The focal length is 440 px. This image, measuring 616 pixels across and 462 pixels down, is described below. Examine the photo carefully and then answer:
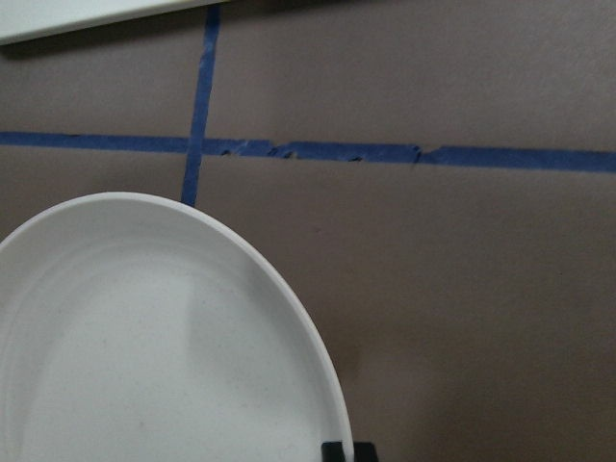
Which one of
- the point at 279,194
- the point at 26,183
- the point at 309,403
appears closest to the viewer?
the point at 309,403

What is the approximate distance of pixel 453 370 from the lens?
200mm

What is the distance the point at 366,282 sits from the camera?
21.6 cm

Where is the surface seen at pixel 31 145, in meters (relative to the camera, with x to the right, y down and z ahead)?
(-0.186, -0.056, 0.297)

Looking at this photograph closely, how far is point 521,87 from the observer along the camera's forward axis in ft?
0.67

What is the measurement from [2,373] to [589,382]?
0.887ft

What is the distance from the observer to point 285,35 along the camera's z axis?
24.5 centimetres

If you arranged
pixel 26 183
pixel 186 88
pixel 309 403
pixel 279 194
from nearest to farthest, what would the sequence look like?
pixel 309 403
pixel 279 194
pixel 186 88
pixel 26 183

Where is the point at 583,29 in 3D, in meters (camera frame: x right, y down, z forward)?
(0.123, -0.090, 0.198)

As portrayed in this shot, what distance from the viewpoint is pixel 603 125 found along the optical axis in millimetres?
191

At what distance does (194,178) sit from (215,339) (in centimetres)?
10.0

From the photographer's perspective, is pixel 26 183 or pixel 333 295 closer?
pixel 333 295

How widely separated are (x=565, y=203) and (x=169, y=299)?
0.589 ft

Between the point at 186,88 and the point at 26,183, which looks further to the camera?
the point at 26,183

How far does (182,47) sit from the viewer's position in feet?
0.87

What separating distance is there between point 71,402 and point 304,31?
0.22 meters

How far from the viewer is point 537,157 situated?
0.650ft

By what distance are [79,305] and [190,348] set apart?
6.3cm

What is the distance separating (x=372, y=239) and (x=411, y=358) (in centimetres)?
5.9

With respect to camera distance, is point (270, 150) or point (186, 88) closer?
point (270, 150)

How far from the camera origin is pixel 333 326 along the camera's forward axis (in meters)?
0.22

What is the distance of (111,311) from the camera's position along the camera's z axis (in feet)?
0.69

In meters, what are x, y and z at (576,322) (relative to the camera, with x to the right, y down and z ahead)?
(0.112, 0.039, 0.187)
